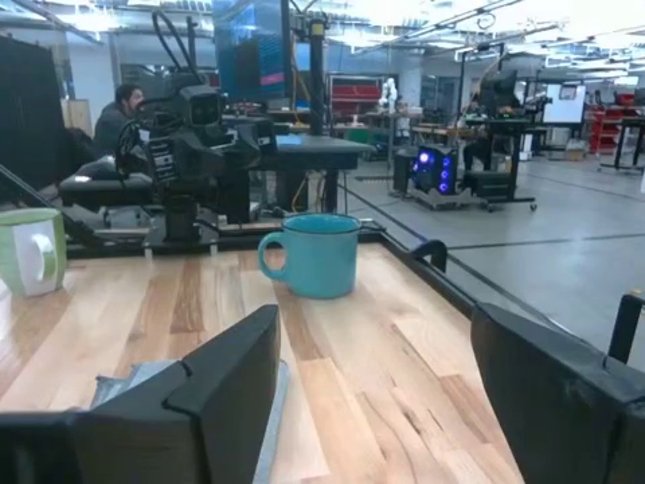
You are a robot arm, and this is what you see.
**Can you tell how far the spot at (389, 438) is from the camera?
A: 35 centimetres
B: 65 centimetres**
A: 35 centimetres

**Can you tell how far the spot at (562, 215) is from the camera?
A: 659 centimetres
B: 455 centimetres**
B: 455 centimetres

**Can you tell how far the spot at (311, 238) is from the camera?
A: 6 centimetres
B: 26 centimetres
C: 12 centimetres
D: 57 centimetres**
D: 57 centimetres

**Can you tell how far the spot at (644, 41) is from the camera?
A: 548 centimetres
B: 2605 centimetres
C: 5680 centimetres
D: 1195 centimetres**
A: 548 centimetres

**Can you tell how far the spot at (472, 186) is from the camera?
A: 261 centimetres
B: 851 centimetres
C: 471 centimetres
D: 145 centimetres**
C: 471 centimetres

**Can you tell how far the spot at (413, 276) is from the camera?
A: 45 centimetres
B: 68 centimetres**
B: 68 centimetres

